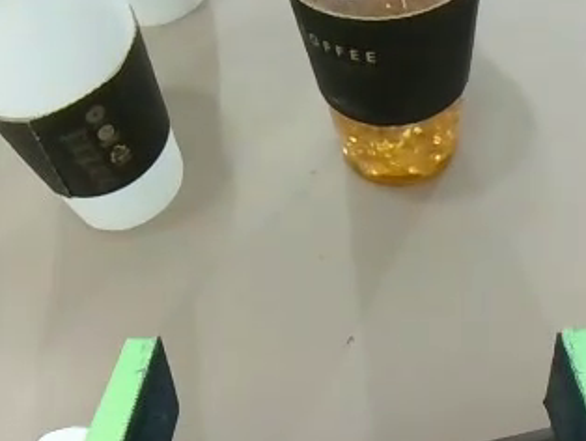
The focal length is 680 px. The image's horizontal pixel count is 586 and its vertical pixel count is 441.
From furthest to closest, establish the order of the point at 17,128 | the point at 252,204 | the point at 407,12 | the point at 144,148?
the point at 252,204, the point at 144,148, the point at 17,128, the point at 407,12

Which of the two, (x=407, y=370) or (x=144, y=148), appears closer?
(x=407, y=370)

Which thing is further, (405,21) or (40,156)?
(40,156)

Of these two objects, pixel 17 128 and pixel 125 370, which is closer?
pixel 125 370

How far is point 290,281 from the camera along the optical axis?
0.959 feet

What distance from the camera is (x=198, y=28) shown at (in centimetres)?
40.0

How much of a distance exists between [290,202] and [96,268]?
0.322ft

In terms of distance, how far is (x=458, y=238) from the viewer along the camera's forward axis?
0.29m

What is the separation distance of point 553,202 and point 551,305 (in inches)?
2.03

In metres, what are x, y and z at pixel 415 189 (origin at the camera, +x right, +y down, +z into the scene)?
(0.056, -0.014, 0.306)

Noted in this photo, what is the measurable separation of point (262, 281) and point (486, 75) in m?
0.16

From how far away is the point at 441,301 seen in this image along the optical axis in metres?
0.27

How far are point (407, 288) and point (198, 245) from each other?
0.10 m

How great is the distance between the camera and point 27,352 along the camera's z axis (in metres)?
0.30

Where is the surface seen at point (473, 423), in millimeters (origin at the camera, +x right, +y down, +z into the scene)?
(66, 78, 243)

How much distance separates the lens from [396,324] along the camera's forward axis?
272mm

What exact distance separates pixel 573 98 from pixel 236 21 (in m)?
0.20

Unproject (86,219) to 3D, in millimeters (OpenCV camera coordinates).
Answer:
(-101, 1, 322)

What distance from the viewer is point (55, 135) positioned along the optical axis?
256 mm

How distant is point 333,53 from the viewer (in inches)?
9.35

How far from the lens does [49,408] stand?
0.28 m

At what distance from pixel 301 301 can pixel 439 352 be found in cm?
6.2

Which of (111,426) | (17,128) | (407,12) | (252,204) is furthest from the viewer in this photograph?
(252,204)
